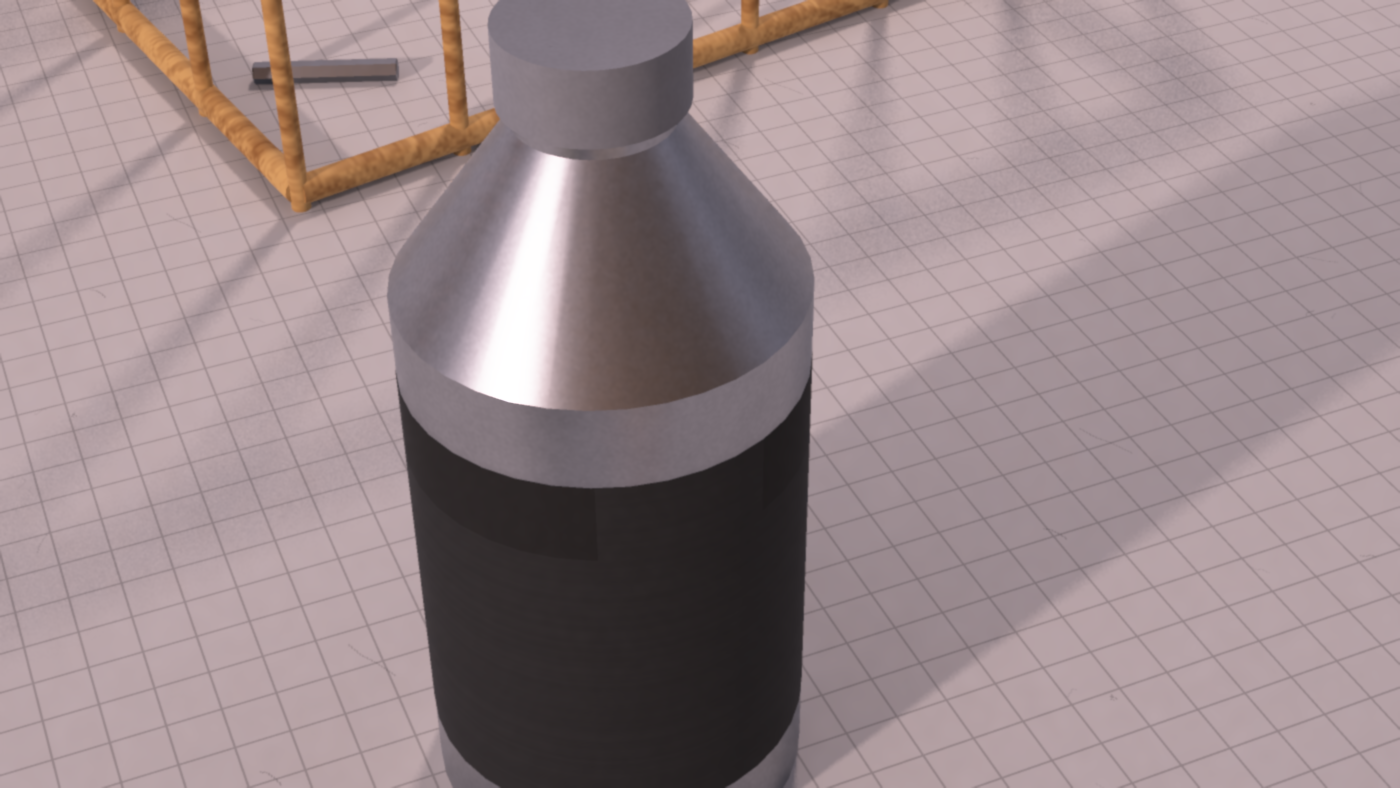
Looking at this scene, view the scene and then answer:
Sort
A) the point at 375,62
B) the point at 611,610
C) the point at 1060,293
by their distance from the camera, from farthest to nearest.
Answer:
the point at 375,62 > the point at 1060,293 > the point at 611,610

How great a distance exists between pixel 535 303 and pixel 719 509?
0.05 m

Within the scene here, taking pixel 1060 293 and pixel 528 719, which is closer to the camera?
pixel 528 719

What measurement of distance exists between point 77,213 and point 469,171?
25.2 cm

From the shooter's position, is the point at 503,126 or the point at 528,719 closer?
the point at 503,126

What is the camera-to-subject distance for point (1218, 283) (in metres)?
0.52

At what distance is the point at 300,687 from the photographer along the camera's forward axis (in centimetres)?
41.4

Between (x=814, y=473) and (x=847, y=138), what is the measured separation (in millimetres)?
139

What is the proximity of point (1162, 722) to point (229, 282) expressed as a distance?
0.25 meters

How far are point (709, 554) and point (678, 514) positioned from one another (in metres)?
0.01

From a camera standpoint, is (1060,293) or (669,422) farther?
(1060,293)

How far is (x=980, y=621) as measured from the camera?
42.8cm

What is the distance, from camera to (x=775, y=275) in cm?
32.8

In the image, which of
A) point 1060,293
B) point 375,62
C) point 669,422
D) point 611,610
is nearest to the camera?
point 669,422

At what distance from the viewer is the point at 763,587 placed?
13.86 inches

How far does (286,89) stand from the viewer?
523mm

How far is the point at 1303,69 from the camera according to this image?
59.9cm

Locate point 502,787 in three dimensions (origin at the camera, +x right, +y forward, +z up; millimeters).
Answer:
(-35, 374, -69)

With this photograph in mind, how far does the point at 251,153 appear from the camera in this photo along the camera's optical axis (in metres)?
0.55

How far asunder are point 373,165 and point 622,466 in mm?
250

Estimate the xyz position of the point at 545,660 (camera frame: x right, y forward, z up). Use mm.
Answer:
(-25, 348, -44)

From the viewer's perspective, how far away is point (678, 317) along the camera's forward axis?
31.5cm

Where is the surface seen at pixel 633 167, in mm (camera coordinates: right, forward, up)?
(-10, 312, 33)
